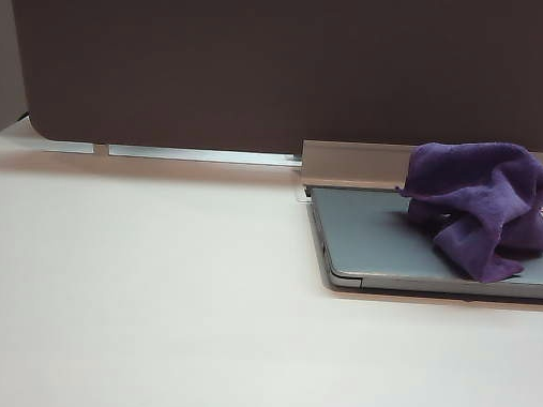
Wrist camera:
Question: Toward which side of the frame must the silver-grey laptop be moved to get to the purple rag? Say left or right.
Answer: right

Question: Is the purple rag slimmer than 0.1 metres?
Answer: no

